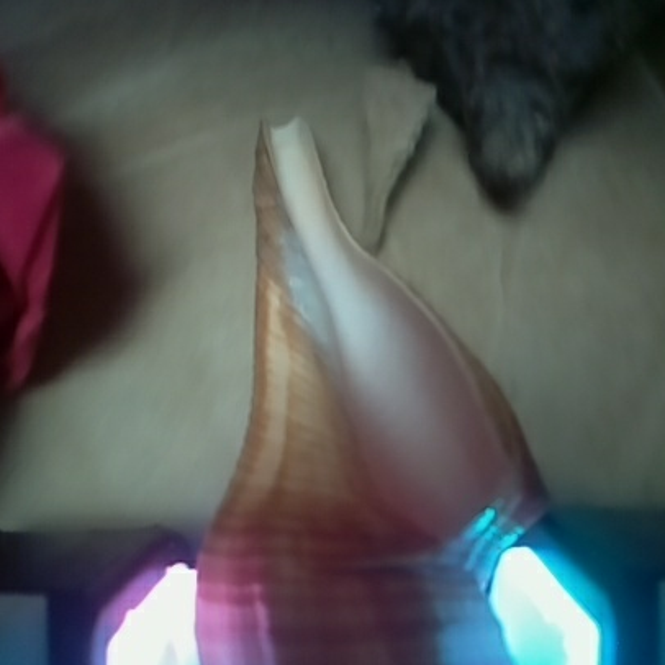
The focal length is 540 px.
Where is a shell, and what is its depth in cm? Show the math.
Location: (384, 485)
Opposite edges: (248, 429), (534, 469)
Span in the image = sqrt((534 - 248)**2 + (469 - 429)**2) = 289 px
Actual span ~ 3.8 cm
Depth = focal length * actual span / span in the image = 540 * 3.8 / 289 = 7.1 cm
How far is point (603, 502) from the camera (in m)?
0.073
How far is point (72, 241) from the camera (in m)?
0.073
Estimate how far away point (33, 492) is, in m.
0.070
